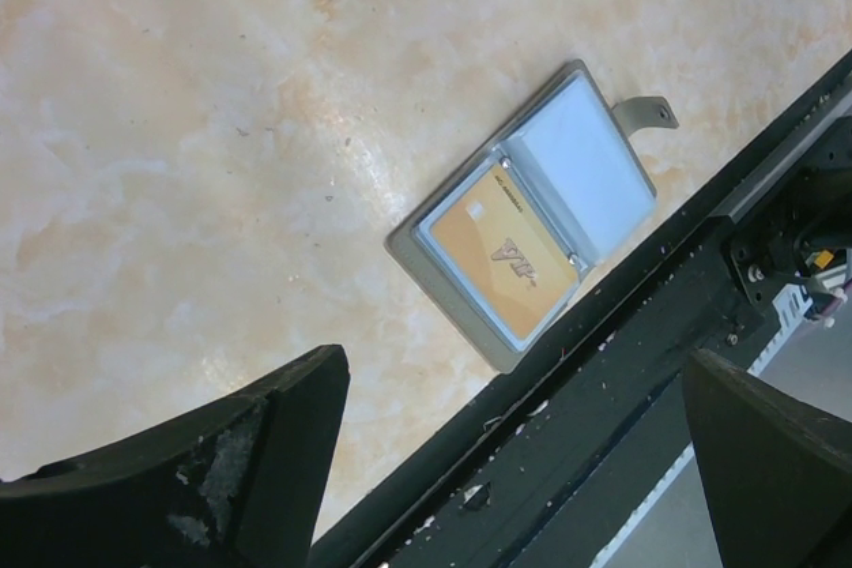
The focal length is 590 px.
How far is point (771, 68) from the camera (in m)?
0.450
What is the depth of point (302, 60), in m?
0.265
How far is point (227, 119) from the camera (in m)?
0.251
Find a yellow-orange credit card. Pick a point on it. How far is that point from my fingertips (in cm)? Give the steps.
Where the fingertips would meet: pixel (510, 365), depth ≈ 14.9 cm
Yellow-orange credit card: pixel (490, 233), depth ≈ 31.4 cm
Forward = object depth − fingertip depth = 31.4 − 14.9 = 16.5 cm
Right of the fingertips ≈ -1.1 cm
Down from the fingertips ≈ -4.9 cm
Straight-line distance = √(forward² + right² + down²) = √(16.5² + (-1.1)² + (-4.9)²) = 17.2 cm
